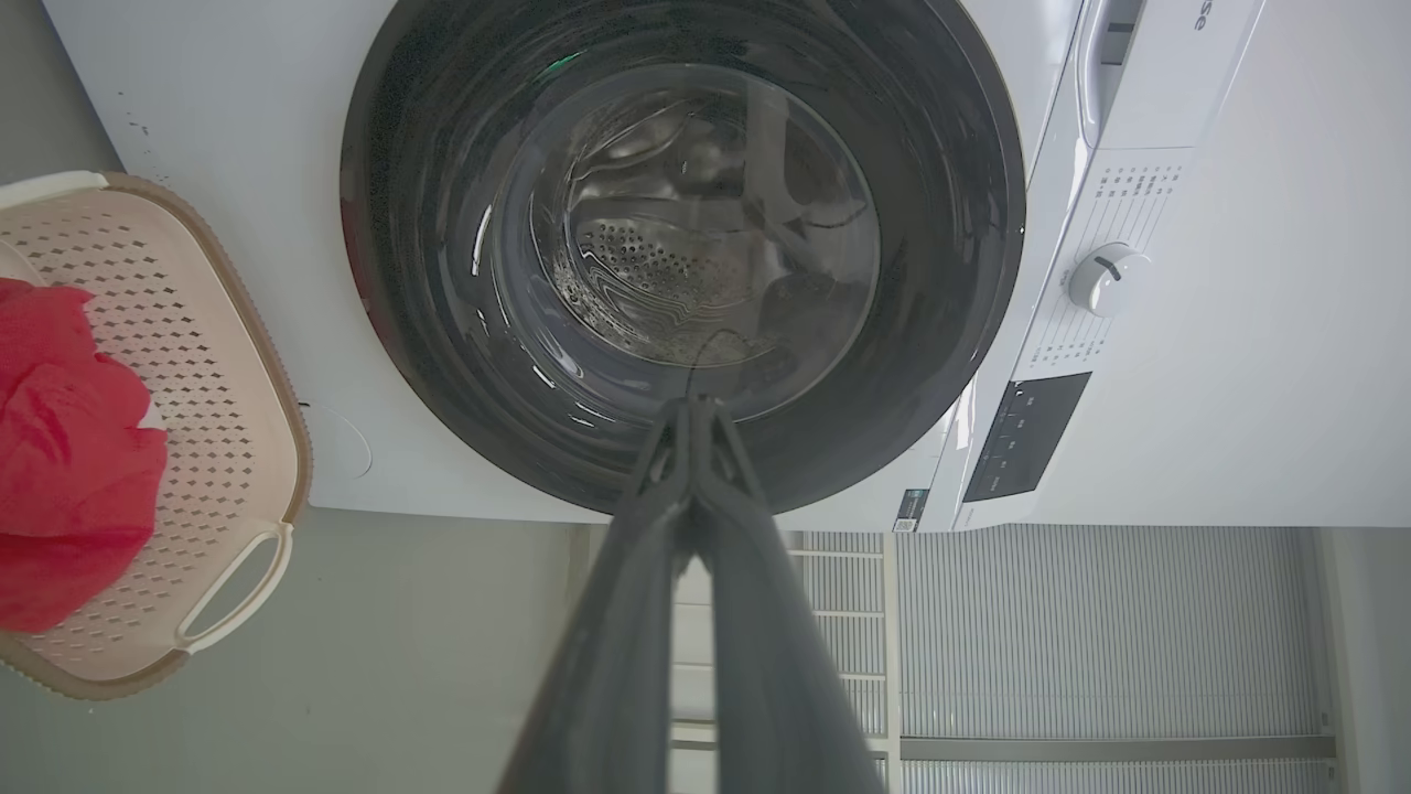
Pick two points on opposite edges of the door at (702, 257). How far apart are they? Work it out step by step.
Real size ≈ 49.5 cm
Endpoints: (349, 257), (1016, 257)
Size in the image = 1016 - 349 = 667 px
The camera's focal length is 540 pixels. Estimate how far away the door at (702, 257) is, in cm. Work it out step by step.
Distance = focal length · real size / size in the image = 540 · 49.5 / 667 = 40.1 cm
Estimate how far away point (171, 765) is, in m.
0.49
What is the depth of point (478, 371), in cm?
47.2
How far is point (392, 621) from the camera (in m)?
0.85
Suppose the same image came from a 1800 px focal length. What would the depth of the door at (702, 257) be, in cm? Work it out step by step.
Distance = focal length · real size / size in the image = 1800 · 49.5 / 667 = 133.6 cm
